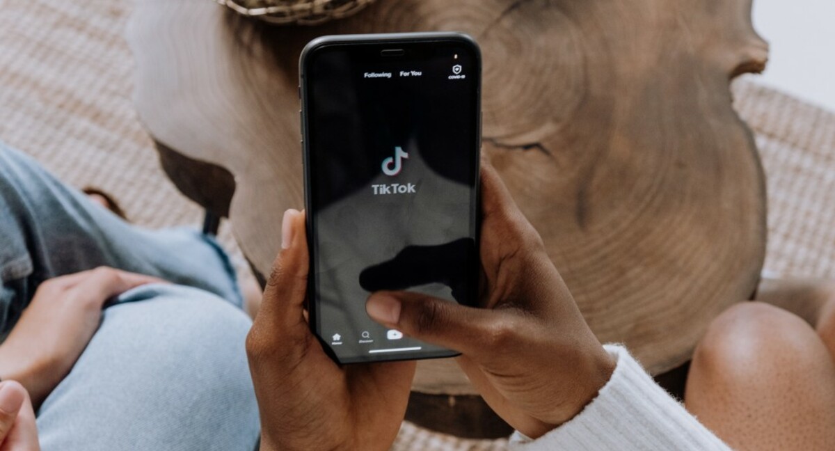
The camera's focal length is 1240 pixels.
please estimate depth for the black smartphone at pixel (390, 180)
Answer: 0.541 metres
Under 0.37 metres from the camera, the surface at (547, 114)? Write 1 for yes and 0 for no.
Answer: 0
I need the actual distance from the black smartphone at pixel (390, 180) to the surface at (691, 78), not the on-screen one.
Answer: 0.278 metres
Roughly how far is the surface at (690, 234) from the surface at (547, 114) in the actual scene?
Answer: 0.106 metres
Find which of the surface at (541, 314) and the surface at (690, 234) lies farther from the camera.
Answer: The surface at (690, 234)
